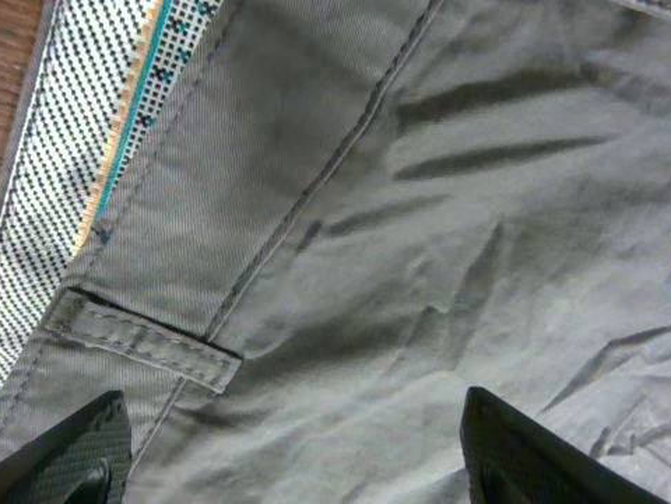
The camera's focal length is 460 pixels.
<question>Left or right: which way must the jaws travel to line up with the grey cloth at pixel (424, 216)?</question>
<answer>right</answer>
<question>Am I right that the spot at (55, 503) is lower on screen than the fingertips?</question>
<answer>yes</answer>
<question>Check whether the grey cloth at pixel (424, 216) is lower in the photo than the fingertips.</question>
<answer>no</answer>
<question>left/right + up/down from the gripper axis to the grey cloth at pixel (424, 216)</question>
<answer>right: 3.7 centimetres, up: 2.3 centimetres</answer>
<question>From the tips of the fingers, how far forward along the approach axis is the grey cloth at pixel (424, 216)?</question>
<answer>5.3 centimetres</answer>
